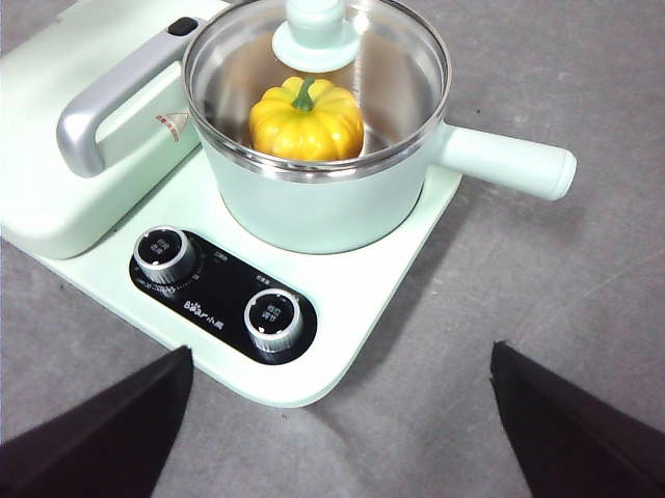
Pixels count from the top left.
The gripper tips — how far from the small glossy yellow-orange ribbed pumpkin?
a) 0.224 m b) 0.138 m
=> a)
